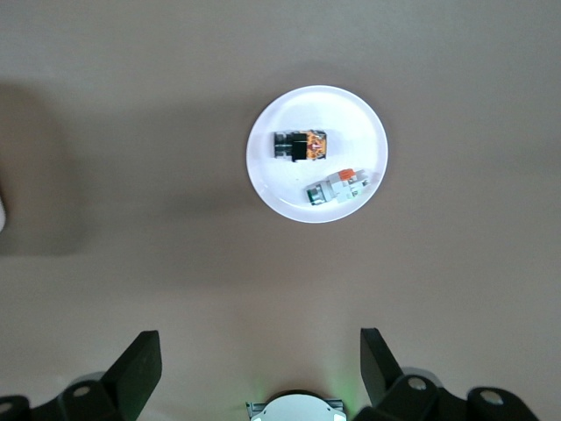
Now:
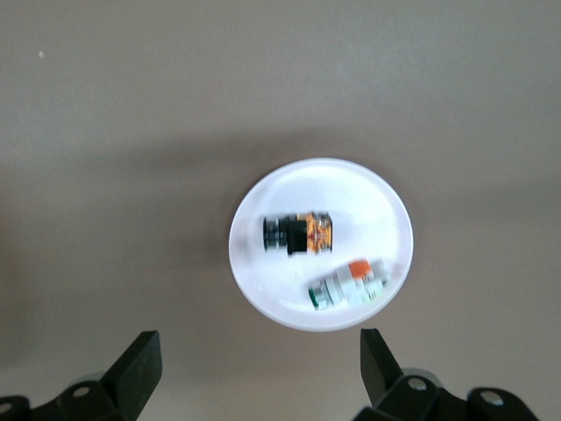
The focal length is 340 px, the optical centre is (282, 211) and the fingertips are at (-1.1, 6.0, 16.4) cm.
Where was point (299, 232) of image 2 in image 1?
[301, 143]
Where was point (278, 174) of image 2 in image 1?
[285, 98]
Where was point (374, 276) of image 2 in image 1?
[357, 179]
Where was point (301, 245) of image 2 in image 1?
[302, 155]
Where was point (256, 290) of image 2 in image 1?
[266, 191]
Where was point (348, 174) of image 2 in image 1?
[341, 99]
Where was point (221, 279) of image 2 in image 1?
[239, 182]
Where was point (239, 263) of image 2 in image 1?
[254, 169]
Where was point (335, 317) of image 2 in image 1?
[327, 213]
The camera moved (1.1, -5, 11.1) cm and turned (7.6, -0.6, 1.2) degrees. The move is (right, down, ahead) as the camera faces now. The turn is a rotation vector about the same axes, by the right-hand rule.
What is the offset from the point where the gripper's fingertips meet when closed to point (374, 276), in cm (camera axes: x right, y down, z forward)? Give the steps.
Same point in image 1: (357, 179)
Lens distortion: small
Without the rotation = (357, 179) rotated by (-7.6, 0.6, -1.2) degrees = (360, 223)
Disparity in y = 223 − 276 = -53 px
Pixels from centre = 223 − 211 = 12 px
Depth = (focal length × move down − pixels from centre × move ahead) / disparity = (340 × (-5) − 12 × 11.1) / (-53) = (-1700 − 133.2) / (-53) = -1833.2 / (-53) = 34.6 cm
Right of the camera = (x − centre x) × depth / focal length = (374 − 282) × 34.6 / 340 = 9.4 cm
Down from the camera = (y − centre y) × depth / focal length = (276 − 211) × 34.6 / 340 = 6.6 cm
From the fingertips = (right, down, depth) − fingertips = (9.4, 6.6, 34.6) − (-1.1, 6.0, 16.4) = (10.5, 0.6, 18.2) cm
Is that point where the fingertips would close? no
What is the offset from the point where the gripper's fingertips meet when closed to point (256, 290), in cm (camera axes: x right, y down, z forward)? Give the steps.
Same point in image 1: (266, 191)
Lens distortion: small
Without the rotation = (266, 191) rotated by (-7.6, 0.6, -1.2) degrees = (270, 236)
Disparity in y = 236 − 290 = -54 px
Pixels from centre = 236 − 211 = 25 px
Depth = (focal length × move down − pixels from centre × move ahead) / disparity = (340 × (-5) − 25 × 11.1) / (-54) = (-1700 − 277.5) / (-54) = -1977.5 / (-54) = 36.6 cm
Right of the camera = (x − centre x) × depth / focal length = (256 − 282) × 36.6 / 340 = -2.8 cm
Down from the camera = (y − centre y) × depth / focal length = (290 − 211) × 36.6 / 340 = 8.5 cm
From the fingertips = (right, down, depth) − fingertips = (-2.8, 8.5, 36.6) − (-1.1, 6.0, 16.4) = (-1.7, 2.5, 20.2) cm
Is that point where the fingertips would close? no
